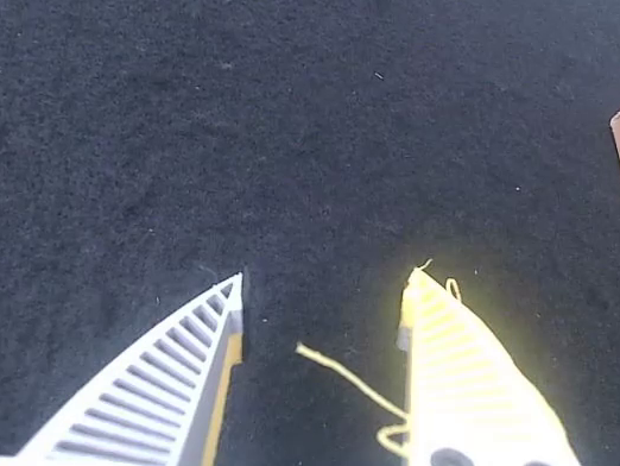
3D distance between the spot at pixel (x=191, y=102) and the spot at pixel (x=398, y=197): 9 centimeters
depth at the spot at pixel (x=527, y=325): 20 centimeters
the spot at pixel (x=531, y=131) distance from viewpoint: 24 centimeters
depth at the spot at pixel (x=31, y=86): 20 centimeters
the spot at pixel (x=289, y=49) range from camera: 23 centimeters
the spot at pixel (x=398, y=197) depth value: 21 centimeters
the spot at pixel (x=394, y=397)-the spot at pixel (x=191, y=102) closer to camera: The spot at pixel (x=394, y=397)
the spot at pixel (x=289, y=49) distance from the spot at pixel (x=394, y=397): 15 centimeters
